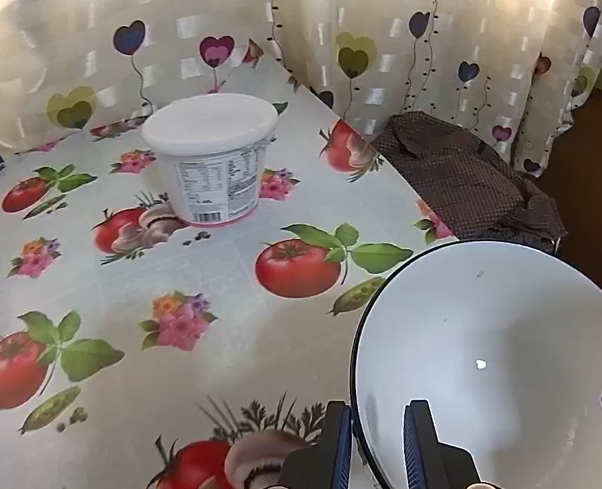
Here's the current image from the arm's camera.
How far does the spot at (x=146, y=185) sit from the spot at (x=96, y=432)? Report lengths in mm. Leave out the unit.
271
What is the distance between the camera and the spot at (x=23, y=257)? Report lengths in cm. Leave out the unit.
34.8
